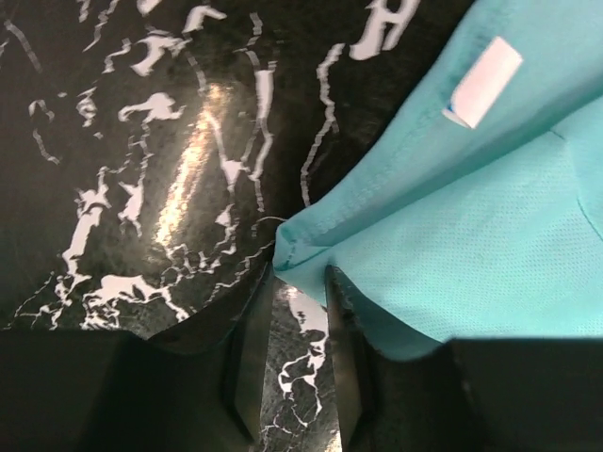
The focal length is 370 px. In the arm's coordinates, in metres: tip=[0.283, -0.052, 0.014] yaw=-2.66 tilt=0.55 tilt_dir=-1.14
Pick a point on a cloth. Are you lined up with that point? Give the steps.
Cloth: at (467, 230)
Going straight down, the gripper lands at: (298, 275)
Offset right in the picture ≈ 0.066 m
Offset up in the picture ≈ 0.021 m
Picture right, in the arm's axes = (cos(yaw), sin(yaw)) = (cos(-2.66), sin(-2.66)) = (-0.886, -0.463)
Picture up, in the arm's axes = (-sin(yaw), cos(yaw)) = (0.463, -0.886)
Move = offset right × picture right + offset up × picture up = 0.066 × (-0.886, -0.463) + 0.021 × (0.463, -0.886) = (-0.049, -0.049) m
Target = tip + move = (0.283, -0.052) + (-0.049, -0.049) = (0.234, -0.101) m
Length of the move = √((-0.049)² + (-0.049)²) = 0.069 m
Lined up (within 0.02 m)? 0.069 ≥ 0.02, so no
